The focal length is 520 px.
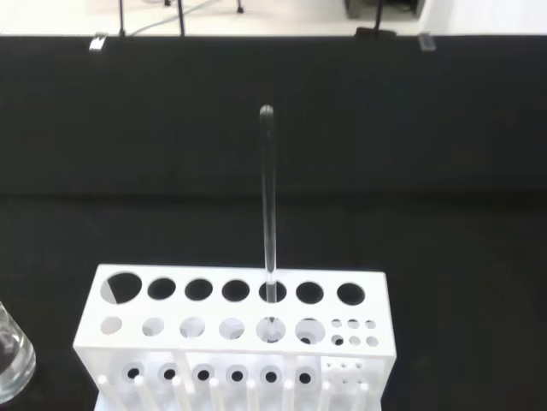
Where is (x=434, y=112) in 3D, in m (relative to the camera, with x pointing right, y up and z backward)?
(0.208, 0.123, -0.690)

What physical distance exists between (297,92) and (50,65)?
35.6cm

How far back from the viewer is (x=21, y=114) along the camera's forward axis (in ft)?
2.233

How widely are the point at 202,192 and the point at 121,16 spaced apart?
1938 mm

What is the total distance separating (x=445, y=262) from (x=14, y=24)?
7.492 feet

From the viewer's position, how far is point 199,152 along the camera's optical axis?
0.635 m

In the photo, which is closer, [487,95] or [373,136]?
[373,136]

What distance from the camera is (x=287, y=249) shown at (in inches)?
21.15

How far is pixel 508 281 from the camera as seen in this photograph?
1.689 feet

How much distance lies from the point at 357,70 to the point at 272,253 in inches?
17.96

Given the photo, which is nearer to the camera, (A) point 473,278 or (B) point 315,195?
(A) point 473,278

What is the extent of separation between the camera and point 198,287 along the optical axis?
0.426 metres

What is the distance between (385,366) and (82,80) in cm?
57.2

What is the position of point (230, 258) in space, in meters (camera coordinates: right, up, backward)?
(-0.046, -0.053, -0.530)

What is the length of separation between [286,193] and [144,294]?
0.235 metres

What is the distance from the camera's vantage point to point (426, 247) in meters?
0.542

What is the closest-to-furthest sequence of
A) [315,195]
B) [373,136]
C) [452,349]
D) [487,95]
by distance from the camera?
1. [452,349]
2. [315,195]
3. [373,136]
4. [487,95]

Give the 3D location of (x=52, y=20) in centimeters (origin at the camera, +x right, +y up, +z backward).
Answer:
(-95.2, 79.1, -224.7)

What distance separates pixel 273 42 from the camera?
2.631 feet

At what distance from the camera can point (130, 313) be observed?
0.389m

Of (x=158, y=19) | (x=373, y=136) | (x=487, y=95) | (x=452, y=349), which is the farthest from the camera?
(x=158, y=19)

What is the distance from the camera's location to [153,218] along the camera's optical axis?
0.565 metres

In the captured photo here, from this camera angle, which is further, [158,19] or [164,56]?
[158,19]
